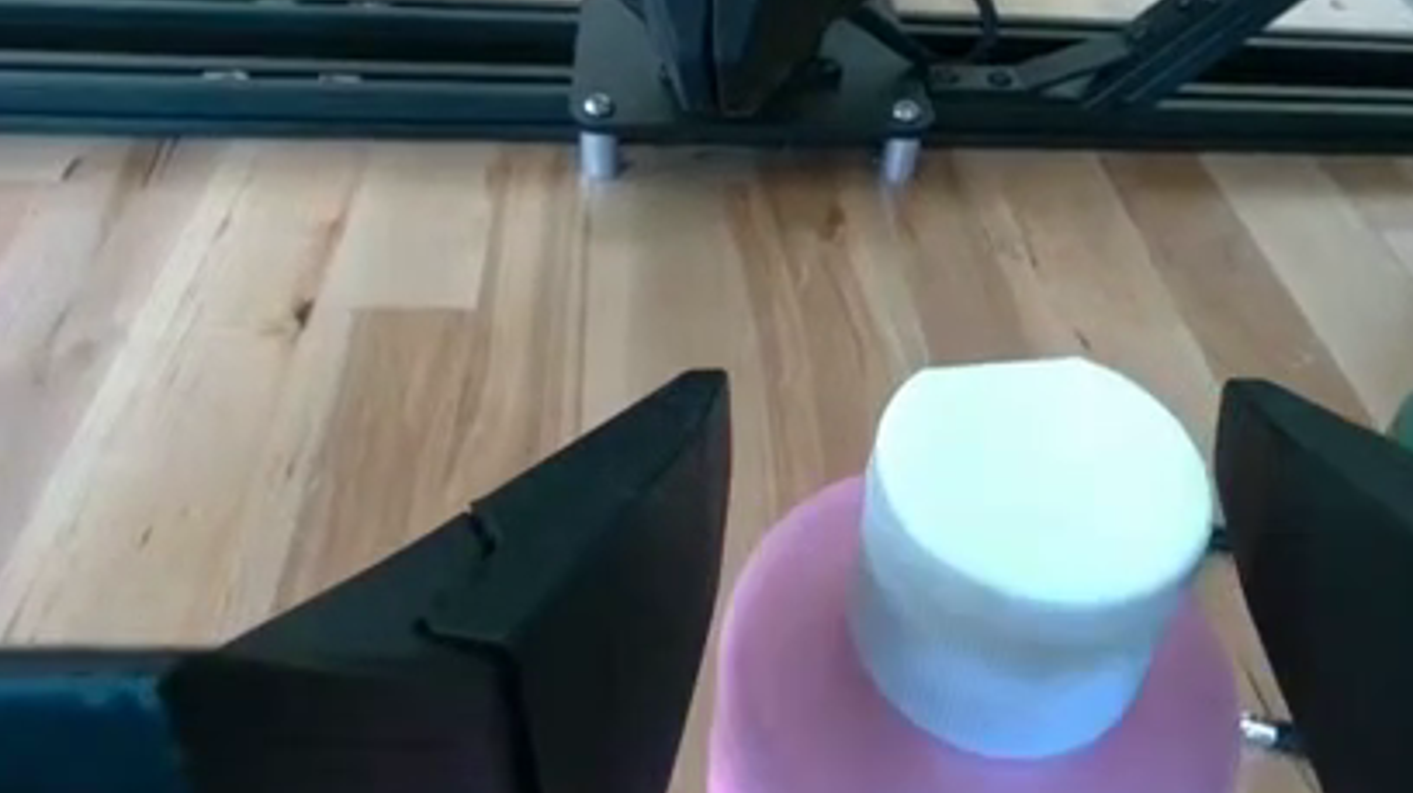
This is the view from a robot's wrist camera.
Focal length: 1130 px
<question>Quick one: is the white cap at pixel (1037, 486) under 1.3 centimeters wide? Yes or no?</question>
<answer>no</answer>
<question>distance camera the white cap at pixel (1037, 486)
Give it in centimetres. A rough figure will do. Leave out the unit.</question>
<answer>9</answer>
